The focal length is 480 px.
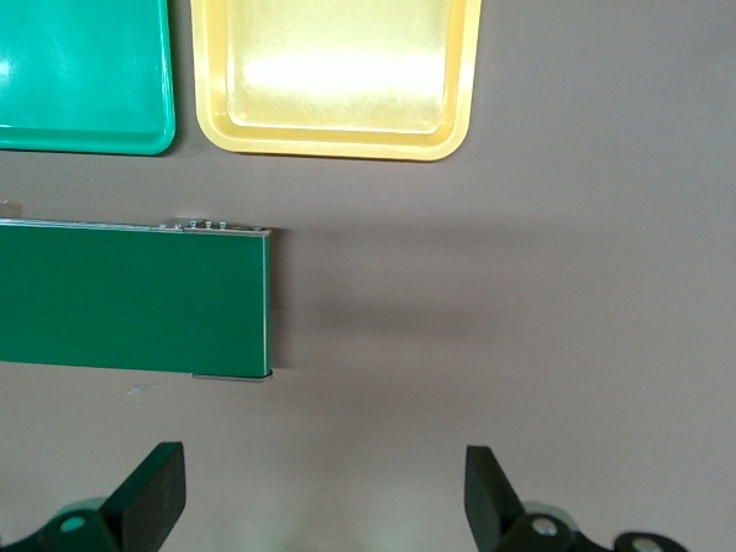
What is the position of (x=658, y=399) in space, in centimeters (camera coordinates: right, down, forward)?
(34.4, 14.6, 56.4)

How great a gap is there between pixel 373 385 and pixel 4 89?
1.673ft

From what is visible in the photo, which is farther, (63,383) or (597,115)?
(63,383)

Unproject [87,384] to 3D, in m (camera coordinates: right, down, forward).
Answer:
(-0.350, 0.136, 0.584)

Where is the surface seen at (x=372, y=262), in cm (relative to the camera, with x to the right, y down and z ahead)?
(0.5, -1.5, 52.9)

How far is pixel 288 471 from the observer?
609mm

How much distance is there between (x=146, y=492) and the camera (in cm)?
12.1

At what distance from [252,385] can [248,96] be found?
0.329 meters

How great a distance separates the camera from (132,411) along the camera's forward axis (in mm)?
593

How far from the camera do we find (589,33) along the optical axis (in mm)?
461

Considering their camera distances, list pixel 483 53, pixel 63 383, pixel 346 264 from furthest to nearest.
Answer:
pixel 63 383 > pixel 346 264 > pixel 483 53

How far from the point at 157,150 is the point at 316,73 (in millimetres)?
179

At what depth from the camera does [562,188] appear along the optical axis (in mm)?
501

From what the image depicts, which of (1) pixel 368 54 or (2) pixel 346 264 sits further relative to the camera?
(2) pixel 346 264

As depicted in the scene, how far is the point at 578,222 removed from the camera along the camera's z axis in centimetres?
51.0

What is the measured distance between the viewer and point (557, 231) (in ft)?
1.684

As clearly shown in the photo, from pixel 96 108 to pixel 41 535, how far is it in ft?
1.643

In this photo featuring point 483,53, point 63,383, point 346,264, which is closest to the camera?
point 483,53

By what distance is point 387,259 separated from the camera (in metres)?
0.528

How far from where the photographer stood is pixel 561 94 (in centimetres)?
47.6

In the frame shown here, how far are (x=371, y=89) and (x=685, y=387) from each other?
0.493 meters

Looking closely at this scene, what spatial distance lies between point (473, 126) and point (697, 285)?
30.4 cm
